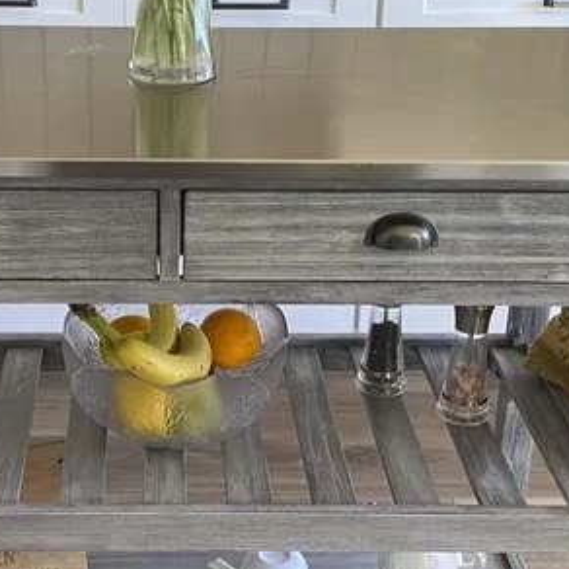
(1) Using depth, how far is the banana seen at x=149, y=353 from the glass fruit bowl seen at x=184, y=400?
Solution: 0.08m
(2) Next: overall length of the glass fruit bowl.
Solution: 0.25m
